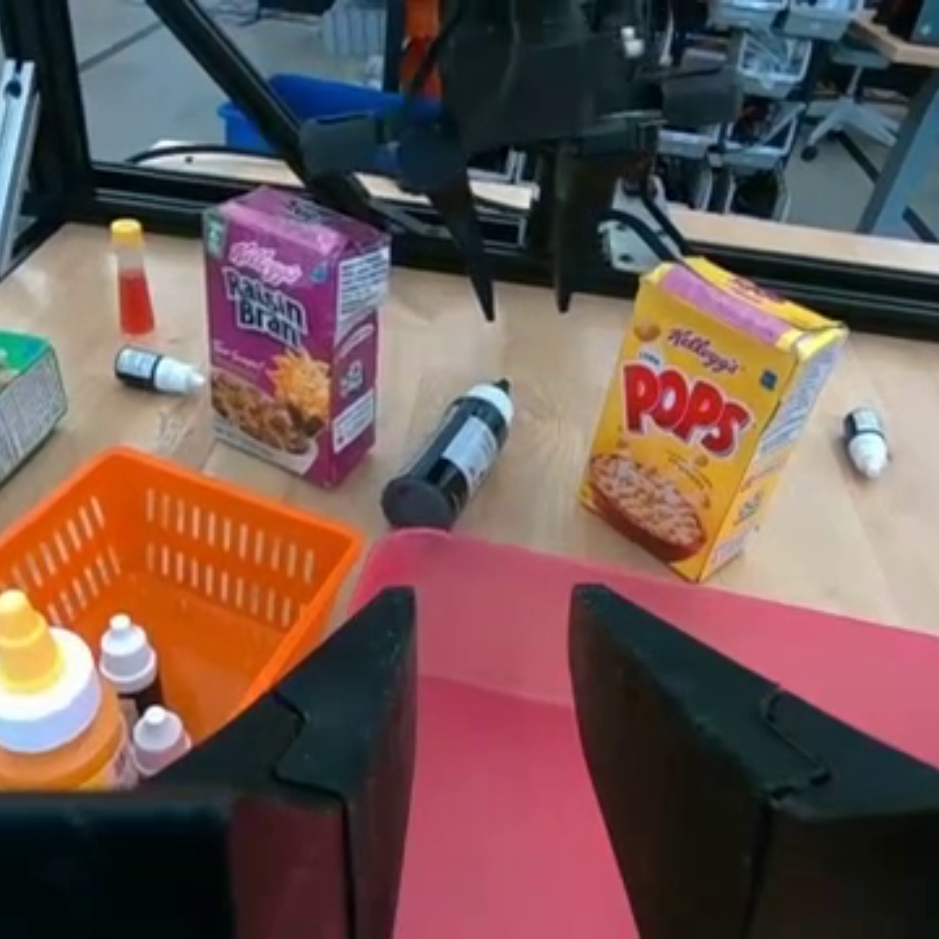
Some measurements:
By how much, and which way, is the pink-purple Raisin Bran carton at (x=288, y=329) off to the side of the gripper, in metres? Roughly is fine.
Around 0.06 m left.
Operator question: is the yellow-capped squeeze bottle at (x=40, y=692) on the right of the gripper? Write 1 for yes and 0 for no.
0
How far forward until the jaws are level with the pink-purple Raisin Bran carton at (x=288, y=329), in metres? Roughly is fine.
Around 0.27 m to go.
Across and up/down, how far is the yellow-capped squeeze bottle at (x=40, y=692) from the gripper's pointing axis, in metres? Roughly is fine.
Move 0.10 m left and 0.06 m down.
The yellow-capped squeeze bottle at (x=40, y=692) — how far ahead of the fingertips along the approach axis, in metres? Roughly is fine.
Estimated 0.07 m.
